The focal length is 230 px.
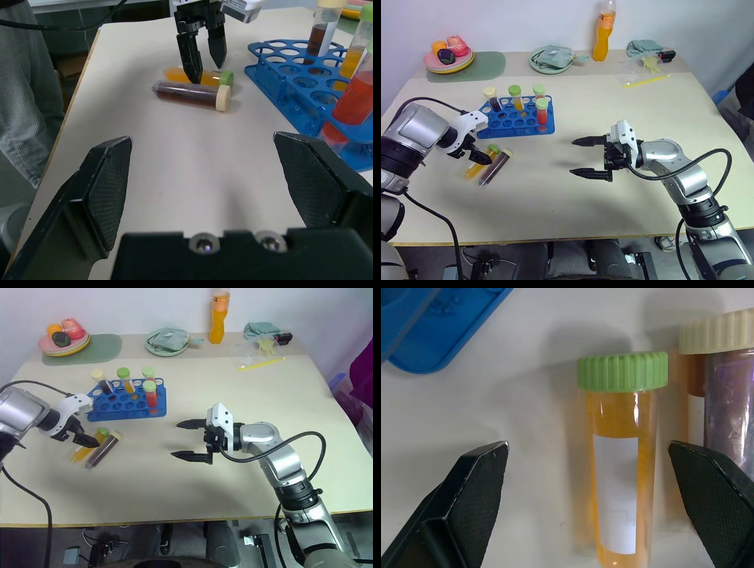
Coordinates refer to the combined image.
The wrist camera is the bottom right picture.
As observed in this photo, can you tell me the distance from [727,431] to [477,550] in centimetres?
10.1

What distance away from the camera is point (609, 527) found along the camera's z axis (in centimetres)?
10.5

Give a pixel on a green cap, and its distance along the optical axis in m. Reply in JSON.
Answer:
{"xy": [623, 373], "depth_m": 0.083}

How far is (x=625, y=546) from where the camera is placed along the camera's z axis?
10.6 centimetres

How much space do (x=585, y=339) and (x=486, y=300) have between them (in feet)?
0.143

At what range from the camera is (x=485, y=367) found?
10.3 cm

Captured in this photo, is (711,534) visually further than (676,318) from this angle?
No

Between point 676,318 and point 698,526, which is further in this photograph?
point 676,318

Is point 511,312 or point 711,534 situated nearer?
point 711,534

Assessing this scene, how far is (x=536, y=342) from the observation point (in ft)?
0.333

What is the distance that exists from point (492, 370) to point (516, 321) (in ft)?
0.078

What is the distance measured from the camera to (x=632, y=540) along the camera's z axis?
4.12 inches

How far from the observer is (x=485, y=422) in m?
0.111

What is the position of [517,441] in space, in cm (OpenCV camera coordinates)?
(-2.4, 0.6, 11.4)

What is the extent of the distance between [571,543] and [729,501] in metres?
0.095

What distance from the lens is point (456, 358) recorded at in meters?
0.101

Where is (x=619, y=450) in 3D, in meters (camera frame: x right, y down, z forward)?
(0.021, 0.009, 0.094)

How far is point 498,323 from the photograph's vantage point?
98 millimetres
